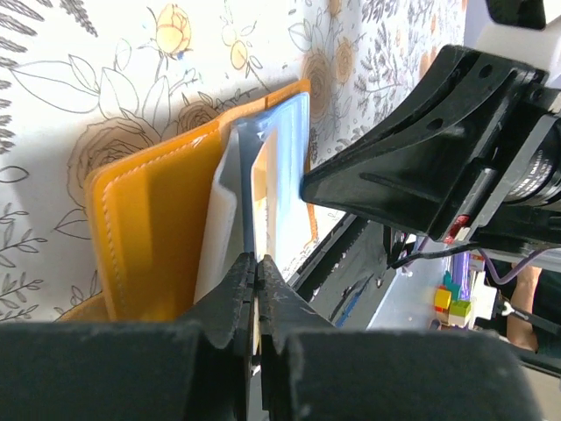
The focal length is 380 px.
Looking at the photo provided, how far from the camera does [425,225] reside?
0.729ft

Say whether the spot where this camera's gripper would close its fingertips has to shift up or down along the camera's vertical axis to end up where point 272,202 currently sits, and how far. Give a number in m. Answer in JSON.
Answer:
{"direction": "up", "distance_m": 0.024}

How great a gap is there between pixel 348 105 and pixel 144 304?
20.8 cm

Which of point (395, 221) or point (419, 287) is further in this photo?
point (419, 287)

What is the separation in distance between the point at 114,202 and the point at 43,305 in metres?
0.039

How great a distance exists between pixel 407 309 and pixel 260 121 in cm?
48.5

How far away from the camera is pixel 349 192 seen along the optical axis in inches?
8.59

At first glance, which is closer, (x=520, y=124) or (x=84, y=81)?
(x=84, y=81)

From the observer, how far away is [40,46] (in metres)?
0.101

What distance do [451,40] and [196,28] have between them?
0.495 meters

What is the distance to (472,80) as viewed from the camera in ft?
0.639

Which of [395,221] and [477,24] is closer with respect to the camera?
[395,221]

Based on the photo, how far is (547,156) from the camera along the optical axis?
0.215 meters

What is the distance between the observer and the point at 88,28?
11.1 centimetres

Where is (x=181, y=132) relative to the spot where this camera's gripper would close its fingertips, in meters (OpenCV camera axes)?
(-0.030, -0.052, 0.000)

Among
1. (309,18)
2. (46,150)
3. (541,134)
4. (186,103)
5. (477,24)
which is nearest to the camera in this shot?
(46,150)

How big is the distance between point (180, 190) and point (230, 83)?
0.195ft

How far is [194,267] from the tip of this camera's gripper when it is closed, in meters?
0.027

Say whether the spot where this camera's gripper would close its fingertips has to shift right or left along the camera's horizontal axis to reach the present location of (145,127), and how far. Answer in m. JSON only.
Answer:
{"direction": "left", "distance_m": 0.039}

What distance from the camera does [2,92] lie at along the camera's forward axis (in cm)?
9.5

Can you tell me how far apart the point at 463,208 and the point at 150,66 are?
0.172 metres

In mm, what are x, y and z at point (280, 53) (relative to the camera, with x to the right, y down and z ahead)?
(0, -82, 197)

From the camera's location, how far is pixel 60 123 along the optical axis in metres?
0.109

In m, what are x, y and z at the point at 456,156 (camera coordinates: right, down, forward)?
(0.094, -0.029, 0.207)

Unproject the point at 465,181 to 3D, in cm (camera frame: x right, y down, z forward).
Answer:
(9.9, -1.6, 20.7)

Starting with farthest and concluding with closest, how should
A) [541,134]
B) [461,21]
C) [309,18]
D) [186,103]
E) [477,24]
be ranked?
[477,24] → [461,21] → [309,18] → [541,134] → [186,103]

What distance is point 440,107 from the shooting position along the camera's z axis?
0.663 ft
